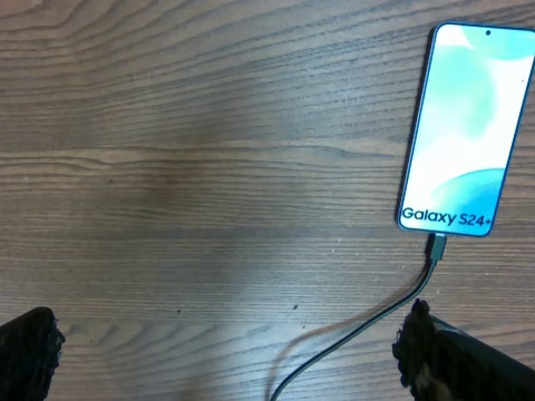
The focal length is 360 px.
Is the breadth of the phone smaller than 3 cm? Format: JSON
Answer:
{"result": false}
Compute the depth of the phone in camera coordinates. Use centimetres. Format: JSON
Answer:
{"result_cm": 26.3}
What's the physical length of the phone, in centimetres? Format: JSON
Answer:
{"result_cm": 15.6}
